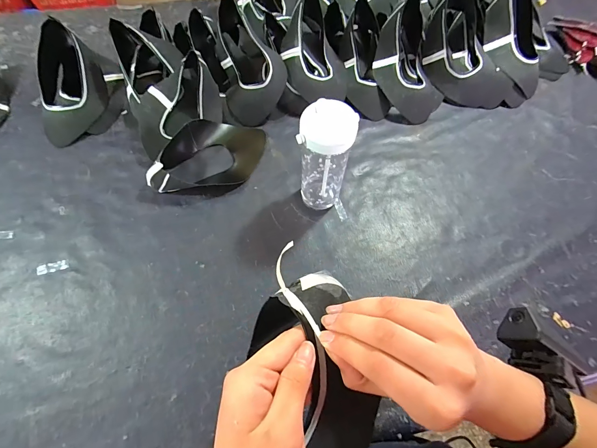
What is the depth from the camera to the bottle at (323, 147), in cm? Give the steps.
Opposite edges: (338, 100), (308, 206)
True size parallel to the image plane ≈ 19.7 cm
Size in pixels = sqrt((338 - 308)^2 + (206 - 100)^2) = 110 px
Focal length ≈ 300 px
Distance from the camera = focal length * true size / size in pixels = 300 * 19.7 / 110 = 53.7 cm
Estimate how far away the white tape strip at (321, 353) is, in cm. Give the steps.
Opposite edges: (287, 242), (317, 423)
True size parallel to the image plane ≈ 12.5 cm
Size in pixels = sqrt((317 - 287)^2 + (423 - 242)^2) = 183 px
Distance from the camera = focal length * true size / size in pixels = 300 * 12.5 / 183 = 20.5 cm
